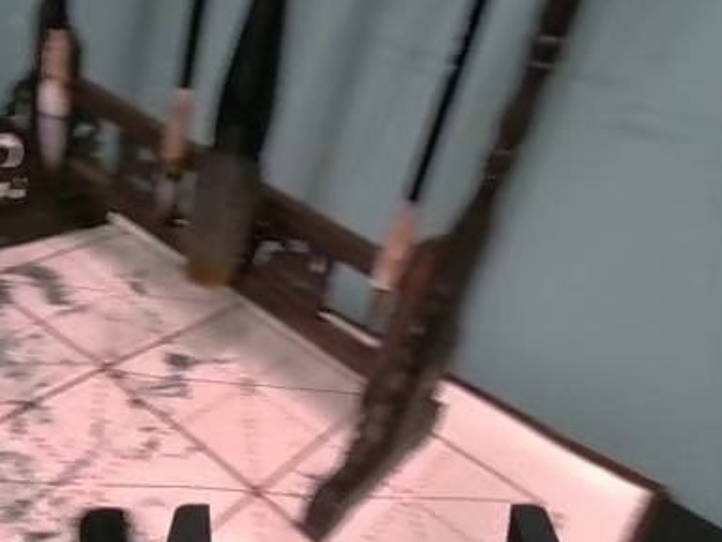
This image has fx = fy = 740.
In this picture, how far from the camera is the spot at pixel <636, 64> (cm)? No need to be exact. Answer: 43cm
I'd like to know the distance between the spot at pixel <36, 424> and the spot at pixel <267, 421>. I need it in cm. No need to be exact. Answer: 12cm
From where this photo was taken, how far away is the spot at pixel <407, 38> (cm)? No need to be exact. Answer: 50cm
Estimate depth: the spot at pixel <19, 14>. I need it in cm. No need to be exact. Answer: 66cm
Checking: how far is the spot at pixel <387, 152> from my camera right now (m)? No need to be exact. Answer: 0.53m
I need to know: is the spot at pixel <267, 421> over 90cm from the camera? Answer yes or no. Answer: no
